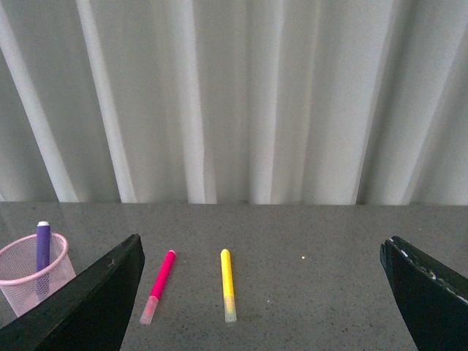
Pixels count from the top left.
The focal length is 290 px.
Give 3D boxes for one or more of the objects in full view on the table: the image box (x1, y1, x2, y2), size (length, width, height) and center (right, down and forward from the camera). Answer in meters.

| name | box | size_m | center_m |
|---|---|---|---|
| yellow marker | [220, 249, 236, 322] | [0.120, 0.016, 0.016] | [-0.010, 0.162, 0.437] |

